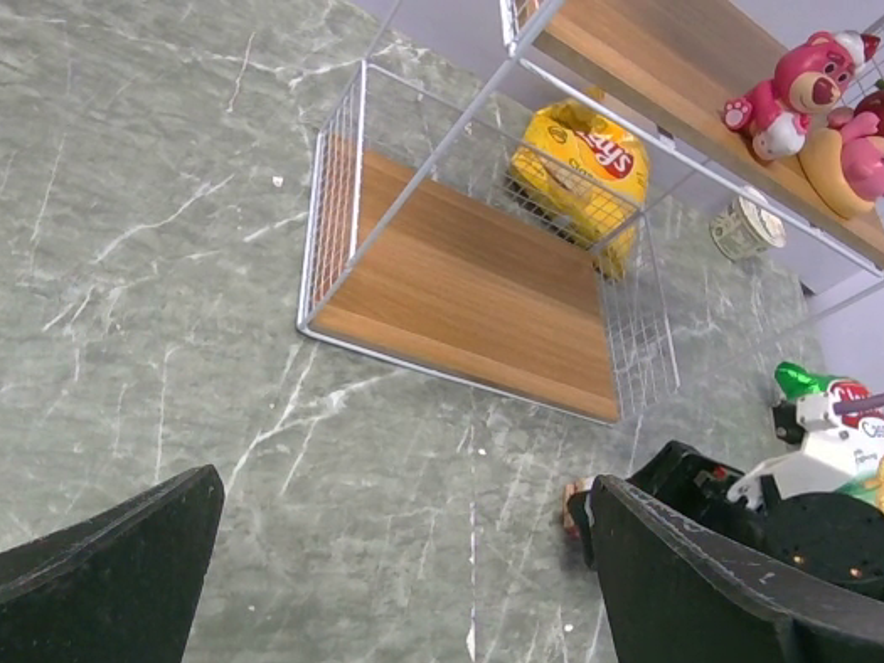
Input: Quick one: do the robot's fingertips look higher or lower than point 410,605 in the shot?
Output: higher
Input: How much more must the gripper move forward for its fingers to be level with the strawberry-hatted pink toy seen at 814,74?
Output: around 9.7 in
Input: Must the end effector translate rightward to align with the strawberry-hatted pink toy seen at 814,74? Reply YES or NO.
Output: YES
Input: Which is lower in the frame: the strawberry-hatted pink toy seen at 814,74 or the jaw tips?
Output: the jaw tips
